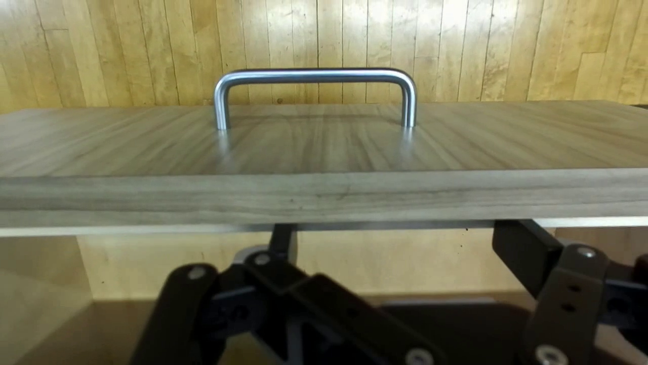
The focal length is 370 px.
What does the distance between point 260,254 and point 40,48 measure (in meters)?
1.054

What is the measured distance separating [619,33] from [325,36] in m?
0.700

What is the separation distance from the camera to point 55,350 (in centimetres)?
23.8

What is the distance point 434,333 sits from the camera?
84mm

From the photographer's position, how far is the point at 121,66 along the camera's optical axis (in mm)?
889

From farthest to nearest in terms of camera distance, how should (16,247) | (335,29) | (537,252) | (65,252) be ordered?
1. (335,29)
2. (65,252)
3. (16,247)
4. (537,252)

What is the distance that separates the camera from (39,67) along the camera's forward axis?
0.887 meters

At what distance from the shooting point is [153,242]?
26.4 centimetres

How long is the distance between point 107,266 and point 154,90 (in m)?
0.748

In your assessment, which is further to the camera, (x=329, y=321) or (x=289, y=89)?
(x=289, y=89)

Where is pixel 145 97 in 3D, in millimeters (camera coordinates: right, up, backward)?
(-451, 200, -916)

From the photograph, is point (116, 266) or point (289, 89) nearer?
point (116, 266)

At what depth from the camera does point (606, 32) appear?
88.1 cm

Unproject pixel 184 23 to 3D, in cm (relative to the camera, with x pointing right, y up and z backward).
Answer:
(-33.3, 35.9, -85.8)

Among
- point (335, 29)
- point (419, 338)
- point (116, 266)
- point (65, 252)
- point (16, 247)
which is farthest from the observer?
point (335, 29)

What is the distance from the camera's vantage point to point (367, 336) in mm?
75

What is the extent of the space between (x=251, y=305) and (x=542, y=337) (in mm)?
74

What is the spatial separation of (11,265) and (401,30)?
2.786 feet

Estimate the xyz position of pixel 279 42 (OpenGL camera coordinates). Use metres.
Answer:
(-0.114, 0.321, -0.876)

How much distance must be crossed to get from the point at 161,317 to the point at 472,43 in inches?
37.55

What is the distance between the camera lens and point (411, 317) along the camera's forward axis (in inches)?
3.52

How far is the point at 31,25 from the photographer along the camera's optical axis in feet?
2.806

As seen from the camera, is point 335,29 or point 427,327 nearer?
point 427,327
